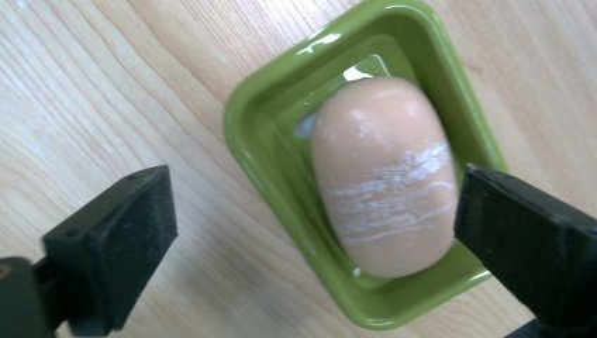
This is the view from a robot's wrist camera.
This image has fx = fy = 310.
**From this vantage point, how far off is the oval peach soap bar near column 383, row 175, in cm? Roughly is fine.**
12 cm

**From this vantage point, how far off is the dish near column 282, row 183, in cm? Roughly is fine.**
13 cm

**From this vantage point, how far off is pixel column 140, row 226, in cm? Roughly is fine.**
7 cm

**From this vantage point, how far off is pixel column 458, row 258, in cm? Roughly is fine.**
14 cm

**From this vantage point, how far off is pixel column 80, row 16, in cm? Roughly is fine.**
14 cm

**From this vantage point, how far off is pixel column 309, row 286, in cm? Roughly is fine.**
17 cm

